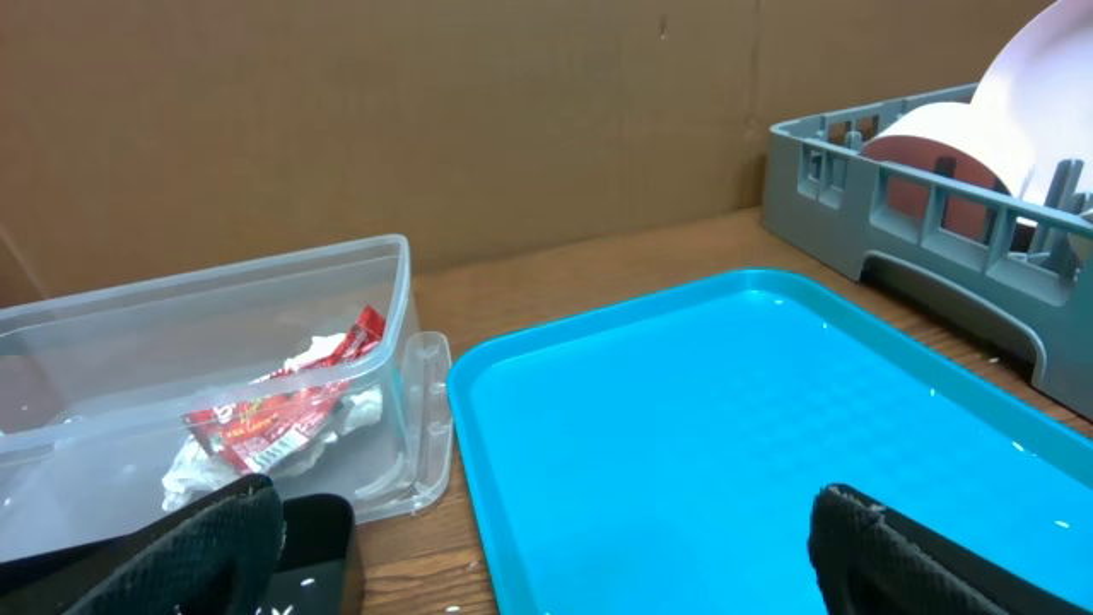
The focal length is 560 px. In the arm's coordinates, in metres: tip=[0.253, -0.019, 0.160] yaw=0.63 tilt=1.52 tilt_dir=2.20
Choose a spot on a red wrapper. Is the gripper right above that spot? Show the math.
Red wrapper: at (251, 433)
Going straight down, the gripper lands: below the picture
Offset right in the picture ≈ -0.160 m
Offset up in the picture ≈ 0.144 m
Picture right, in the arm's axes = (cos(yaw), sin(yaw)) = (cos(0.63), sin(0.63)) = (0.808, 0.589)
Picture up, in the arm's axes = (-sin(yaw), cos(yaw)) = (-0.589, 0.808)
Move = offset right × picture right + offset up × picture up = -0.160 × (0.808, 0.589) + 0.144 × (-0.589, 0.808) = (-0.214, 0.022) m
Goal = tip + move = (0.253, -0.019) + (-0.214, 0.022) = (0.039, 0.003) m
Length of the move = √((-0.214)² + 0.022²) = 0.215 m
Lined up (within 0.02 m)? 0.215 ≥ 0.02, so no
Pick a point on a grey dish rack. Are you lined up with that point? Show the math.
Grey dish rack: at (1008, 289)
Going straight down, the gripper lands: below the picture
Offset right in the picture ≈ 0.273 m
Offset up in the picture ≈ 0.237 m
Picture right, in the arm's axes = (cos(yaw), sin(yaw)) = (cos(0.63), sin(0.63)) = (0.808, 0.589)
Picture up, in the arm's axes = (-sin(yaw), cos(yaw)) = (-0.589, 0.808)
Move = offset right × picture right + offset up × picture up = 0.273 × (0.808, 0.589) + 0.237 × (-0.589, 0.808) = (0.081, 0.352) m
Goal = tip + move = (0.253, -0.019) + (0.081, 0.352) = (0.334, 0.333) m
Length of the move = √(0.081² + 0.352²) = 0.361 m
Lined up (within 0.02 m)? 0.361 ≥ 0.02, so no
